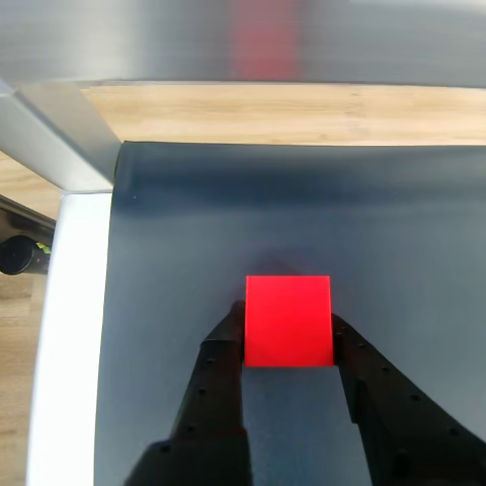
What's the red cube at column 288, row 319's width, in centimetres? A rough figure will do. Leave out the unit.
4
